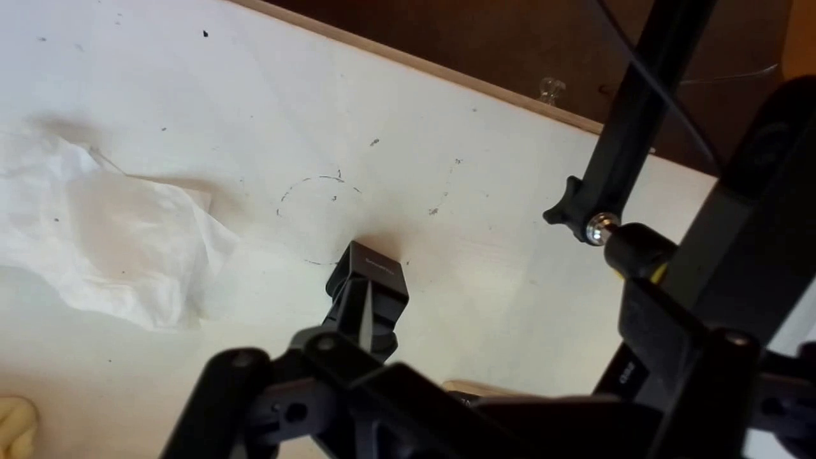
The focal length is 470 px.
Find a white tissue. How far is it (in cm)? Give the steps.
Location: (117, 234)
Endpoints: (74, 306), (123, 175)
Apparent span = √((123 - 74)² + (306 - 175)²) = 140 px
Actual span ≈ 9.7 cm
Depth = focal length × actual span / apparent span = 470 × 9.7 / 140 = 32.6 cm
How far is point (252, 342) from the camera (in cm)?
40.5
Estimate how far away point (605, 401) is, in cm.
9.7
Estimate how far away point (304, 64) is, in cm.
33.0
